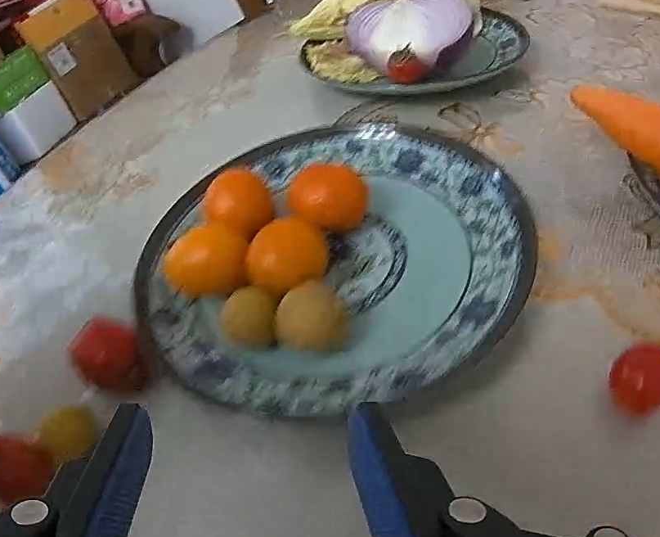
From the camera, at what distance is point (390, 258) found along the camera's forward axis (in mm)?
216

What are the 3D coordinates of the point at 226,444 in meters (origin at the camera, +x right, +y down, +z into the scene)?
(-0.037, 0.065, 0.174)

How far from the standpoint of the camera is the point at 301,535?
0.146 metres

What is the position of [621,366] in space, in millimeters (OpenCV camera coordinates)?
(99, 31, 146)

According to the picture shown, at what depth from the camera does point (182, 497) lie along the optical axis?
6.33 inches

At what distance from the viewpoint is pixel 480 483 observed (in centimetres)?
14.7

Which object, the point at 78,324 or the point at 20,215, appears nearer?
the point at 78,324

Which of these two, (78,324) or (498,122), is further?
(498,122)

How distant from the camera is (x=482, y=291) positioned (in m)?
0.189

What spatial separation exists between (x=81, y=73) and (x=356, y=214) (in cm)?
165.2

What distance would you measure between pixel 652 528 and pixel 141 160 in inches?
14.22

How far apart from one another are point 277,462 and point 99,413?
0.277 feet

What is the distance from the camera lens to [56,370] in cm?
21.4

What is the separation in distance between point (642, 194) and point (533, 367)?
0.123m

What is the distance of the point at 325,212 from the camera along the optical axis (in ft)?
0.700

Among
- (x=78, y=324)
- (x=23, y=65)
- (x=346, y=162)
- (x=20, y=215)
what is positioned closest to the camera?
(x=78, y=324)

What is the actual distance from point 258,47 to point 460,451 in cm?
41.9

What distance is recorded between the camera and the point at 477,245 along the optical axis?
0.684ft

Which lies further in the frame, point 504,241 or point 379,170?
point 379,170

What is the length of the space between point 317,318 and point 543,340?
0.087m

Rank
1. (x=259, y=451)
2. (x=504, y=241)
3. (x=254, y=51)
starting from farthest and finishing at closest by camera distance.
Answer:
(x=254, y=51) → (x=504, y=241) → (x=259, y=451)

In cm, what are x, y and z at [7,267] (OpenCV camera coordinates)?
(-21.3, -0.2, 28.6)

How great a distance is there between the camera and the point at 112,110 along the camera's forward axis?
1.399 feet
